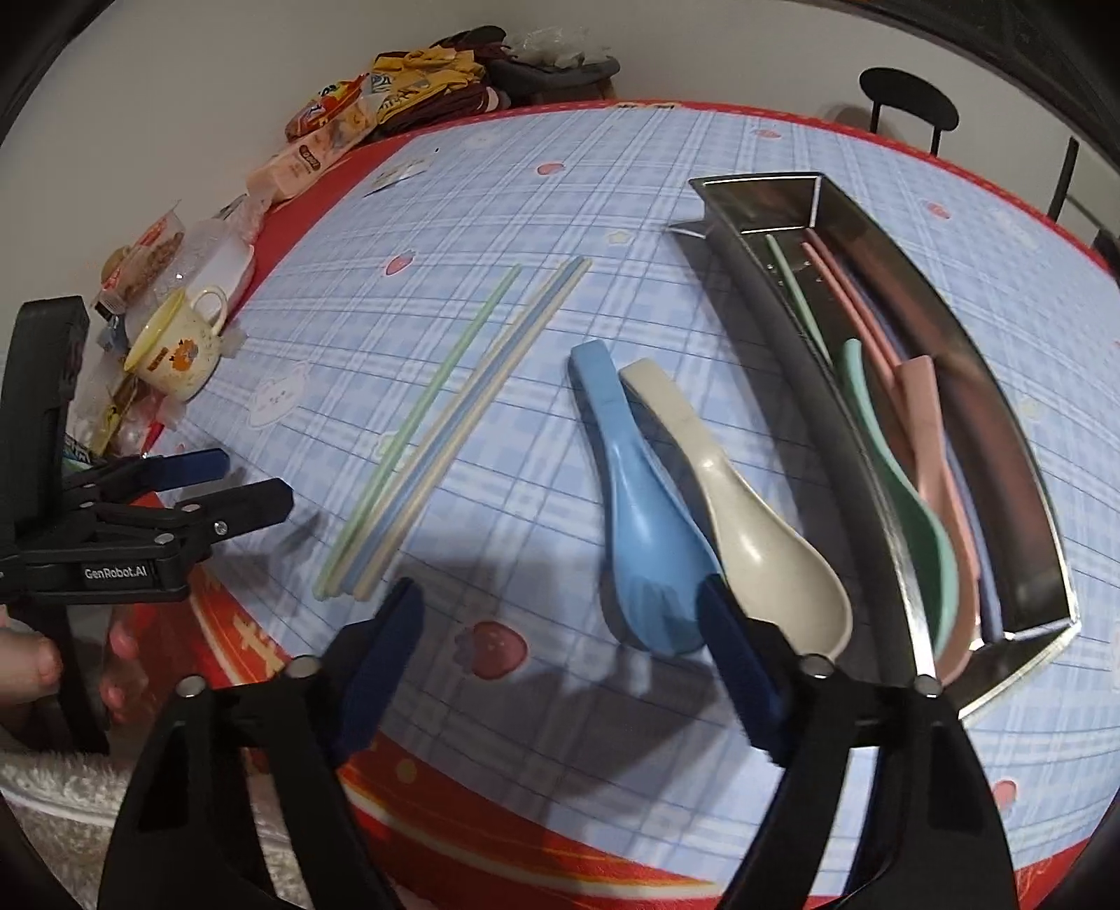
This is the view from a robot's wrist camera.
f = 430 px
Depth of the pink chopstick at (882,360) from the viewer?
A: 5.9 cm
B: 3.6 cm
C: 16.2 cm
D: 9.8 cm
C
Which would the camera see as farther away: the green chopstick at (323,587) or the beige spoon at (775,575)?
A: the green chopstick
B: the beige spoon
A
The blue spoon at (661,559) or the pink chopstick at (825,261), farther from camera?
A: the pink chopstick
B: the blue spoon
A
